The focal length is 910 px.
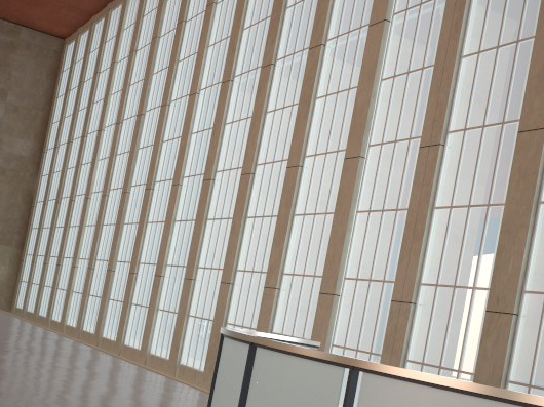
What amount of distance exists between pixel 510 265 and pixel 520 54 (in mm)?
4384

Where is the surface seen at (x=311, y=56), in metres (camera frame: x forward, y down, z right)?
(26.60, -4.17, 1.15)

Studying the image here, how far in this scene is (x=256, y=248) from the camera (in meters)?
27.4

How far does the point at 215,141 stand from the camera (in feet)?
105

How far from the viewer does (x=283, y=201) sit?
85.6 feet

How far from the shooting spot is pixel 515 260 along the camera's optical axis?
16.6 m

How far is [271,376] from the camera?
10794 mm

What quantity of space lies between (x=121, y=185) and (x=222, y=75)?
10650 mm

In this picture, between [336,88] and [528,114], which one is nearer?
[528,114]

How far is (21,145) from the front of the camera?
59.0 meters

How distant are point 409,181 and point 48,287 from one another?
34280 mm

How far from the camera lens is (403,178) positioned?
20945 mm

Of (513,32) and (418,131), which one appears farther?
(418,131)

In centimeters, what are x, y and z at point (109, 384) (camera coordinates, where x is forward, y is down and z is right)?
(1983, 396, -355)

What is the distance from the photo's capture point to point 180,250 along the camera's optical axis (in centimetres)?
3335

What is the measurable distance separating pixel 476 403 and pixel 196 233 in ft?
79.0

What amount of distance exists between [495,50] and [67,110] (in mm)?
40800

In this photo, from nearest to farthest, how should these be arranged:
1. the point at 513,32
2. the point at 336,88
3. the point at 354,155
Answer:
the point at 513,32 → the point at 354,155 → the point at 336,88

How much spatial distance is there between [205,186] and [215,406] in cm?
1943

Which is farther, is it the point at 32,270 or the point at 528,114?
the point at 32,270

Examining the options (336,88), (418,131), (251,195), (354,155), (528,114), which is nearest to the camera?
(528,114)

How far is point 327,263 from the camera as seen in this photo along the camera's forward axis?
75.3 ft

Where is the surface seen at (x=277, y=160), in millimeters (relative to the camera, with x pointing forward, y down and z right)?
(27470, -1267, 183)
